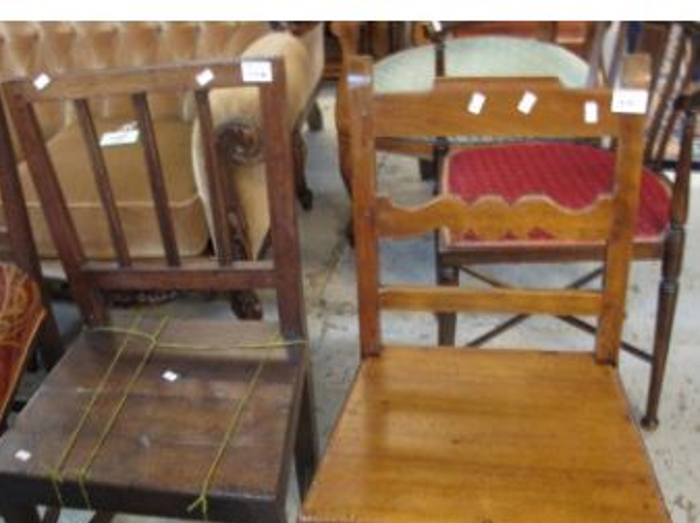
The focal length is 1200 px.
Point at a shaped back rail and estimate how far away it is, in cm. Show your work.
Pixel: (493, 210)
Opposite edges: (354, 183), (636, 202)
Span in pixels = √((636 − 354)² + (202 − 183)²) = 283 px
Physical span ≈ 41.5 cm
Distance = focal length × physical span / span in pixels = 1200 × 41.5 / 283 = 176.0 cm
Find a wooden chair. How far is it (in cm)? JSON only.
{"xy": [487, 414], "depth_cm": 179.8}
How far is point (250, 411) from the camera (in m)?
1.871
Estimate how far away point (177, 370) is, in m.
1.992
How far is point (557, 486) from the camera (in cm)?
165.0
